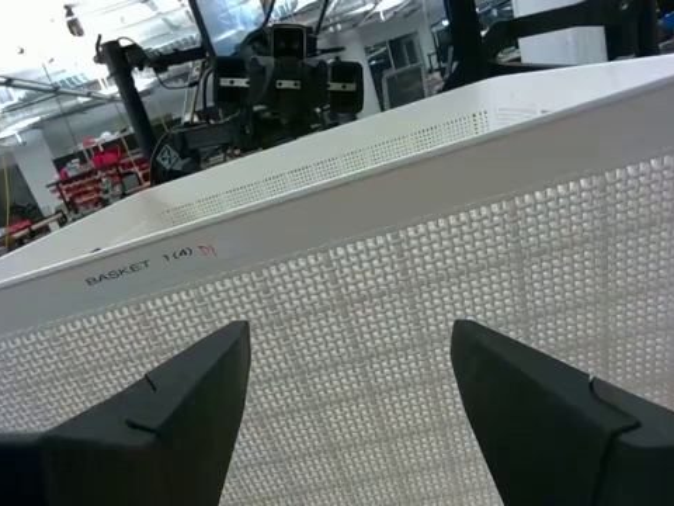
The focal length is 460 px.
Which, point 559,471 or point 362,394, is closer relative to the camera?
point 559,471

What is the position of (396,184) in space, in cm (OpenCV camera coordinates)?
(2.0, -2.3, 15.5)

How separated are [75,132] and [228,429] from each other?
533.2cm

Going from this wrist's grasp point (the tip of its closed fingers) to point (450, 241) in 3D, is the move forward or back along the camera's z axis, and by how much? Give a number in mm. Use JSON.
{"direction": "forward", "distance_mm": 55}

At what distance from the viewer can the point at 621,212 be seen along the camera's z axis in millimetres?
164

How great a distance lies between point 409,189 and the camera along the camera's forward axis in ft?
0.512

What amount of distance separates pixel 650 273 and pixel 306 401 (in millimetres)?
141

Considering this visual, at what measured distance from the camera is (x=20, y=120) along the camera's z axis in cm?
431.5

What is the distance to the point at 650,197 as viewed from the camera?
162 mm

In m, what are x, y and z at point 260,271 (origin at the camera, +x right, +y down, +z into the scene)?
(-0.028, 0.007, 0.161)

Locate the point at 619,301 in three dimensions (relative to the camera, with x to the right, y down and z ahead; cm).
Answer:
(10.7, 1.8, 17.8)

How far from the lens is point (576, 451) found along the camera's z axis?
0.065 m

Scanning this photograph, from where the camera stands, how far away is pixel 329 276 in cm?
16.6

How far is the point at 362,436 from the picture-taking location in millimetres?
187

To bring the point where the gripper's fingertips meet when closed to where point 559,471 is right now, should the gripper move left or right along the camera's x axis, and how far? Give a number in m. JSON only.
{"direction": "right", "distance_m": 0.029}

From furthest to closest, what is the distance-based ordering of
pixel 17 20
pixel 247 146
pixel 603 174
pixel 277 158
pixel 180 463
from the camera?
pixel 17 20 → pixel 247 146 → pixel 277 158 → pixel 603 174 → pixel 180 463

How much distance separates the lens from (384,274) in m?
0.168

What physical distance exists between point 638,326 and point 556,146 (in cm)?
8.3

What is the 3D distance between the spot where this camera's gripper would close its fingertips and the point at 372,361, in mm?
78

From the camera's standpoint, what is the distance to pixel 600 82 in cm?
22.8

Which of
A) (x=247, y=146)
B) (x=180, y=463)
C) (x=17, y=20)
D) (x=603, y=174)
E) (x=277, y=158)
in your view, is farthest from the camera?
(x=17, y=20)

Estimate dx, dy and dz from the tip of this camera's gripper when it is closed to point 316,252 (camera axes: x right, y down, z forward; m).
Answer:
(-0.011, -0.020, 0.052)

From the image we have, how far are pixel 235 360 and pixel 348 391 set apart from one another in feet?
0.354

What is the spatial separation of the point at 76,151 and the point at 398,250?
5.260 metres

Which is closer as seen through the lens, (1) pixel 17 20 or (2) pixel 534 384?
(2) pixel 534 384

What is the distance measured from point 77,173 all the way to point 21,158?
0.539 meters

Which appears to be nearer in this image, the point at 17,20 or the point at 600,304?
the point at 600,304
